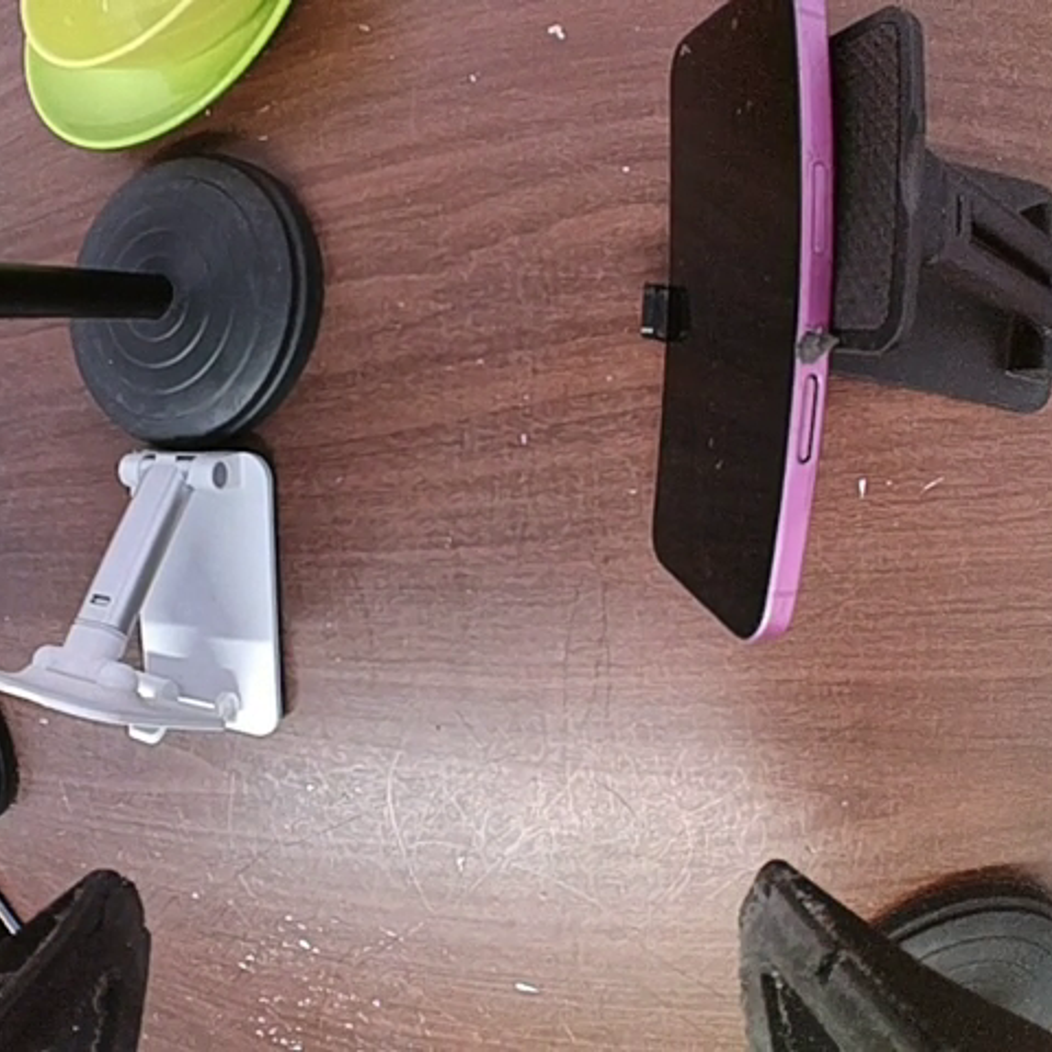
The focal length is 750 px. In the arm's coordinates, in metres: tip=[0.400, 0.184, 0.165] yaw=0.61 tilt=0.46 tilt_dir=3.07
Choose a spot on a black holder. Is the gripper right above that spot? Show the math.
Black holder: at (954, 257)
Going straight down, the gripper lands at: (608, 631)
Gap right in the picture ≈ 0.087 m
Gap up in the picture ≈ 0.102 m
Picture right, in the arm's axes = (cos(yaw), sin(yaw)) = (cos(0.61), sin(0.61)) = (0.820, 0.573)
Picture up, in the arm's axes = (-sin(yaw), cos(yaw)) = (-0.573, 0.820)
Move = gap right × picture right + gap up × picture up = 0.087 × (0.820, 0.573) + 0.102 × (-0.573, 0.820) = (0.013, 0.133) m
Goal = tip + move = (0.400, 0.184) + (0.013, 0.133) = (0.413, 0.317) m
Distance to move = √(0.013² + 0.133²) = 0.134 m
Lined up (within 0.02 m)? 0.134 ≥ 0.02, so no
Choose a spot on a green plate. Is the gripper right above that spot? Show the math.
Green plate: at (101, 108)
Going straight down, the gripper lands at: (608, 631)
Gap right in the picture ≈ -0.192 m
Gap up in the picture ≈ 0.206 m
Picture right, in the arm's axes = (cos(yaw), sin(yaw)) = (cos(0.61), sin(0.61)) = (0.820, 0.573)
Picture up, in the arm's axes = (-sin(yaw), cos(yaw)) = (-0.573, 0.820)
Move = gap right × picture right + gap up × picture up = -0.192 × (0.820, 0.573) + 0.206 × (-0.573, 0.820) = (-0.275, 0.059) m
Goal = tip + move = (0.400, 0.184) + (-0.275, 0.059) = (0.125, 0.243) m
Distance to move = √((-0.275)² + 0.059²) = 0.281 m
Lined up (within 0.02 m)? 0.281 ≥ 0.02, so no
